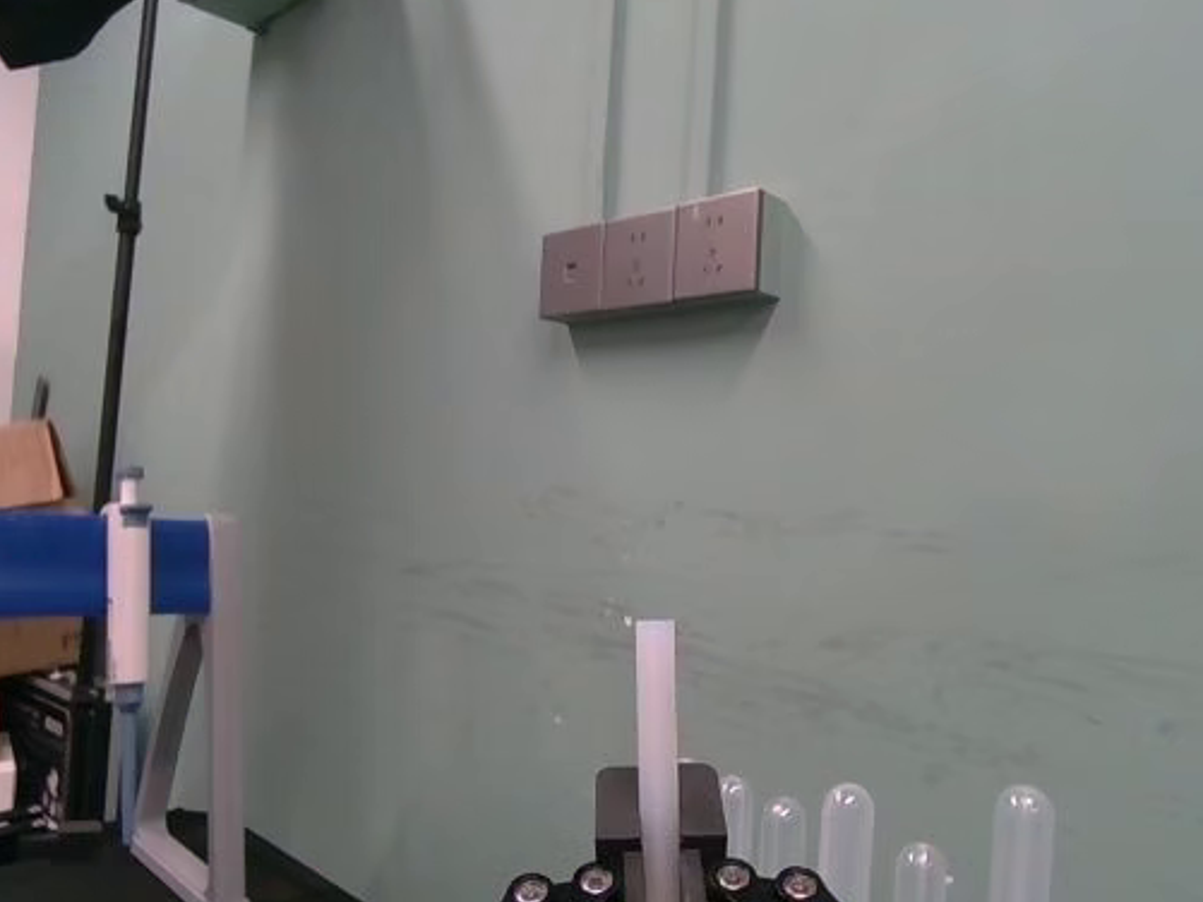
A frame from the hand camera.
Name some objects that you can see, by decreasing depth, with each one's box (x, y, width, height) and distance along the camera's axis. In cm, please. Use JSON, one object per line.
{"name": "wall power socket", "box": [540, 187, 245, 137], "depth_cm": 82.2}
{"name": "clear test tube", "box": [720, 775, 34, 86], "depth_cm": 30.6}
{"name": "clear test tube", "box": [756, 796, 51, 82], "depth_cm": 28.9}

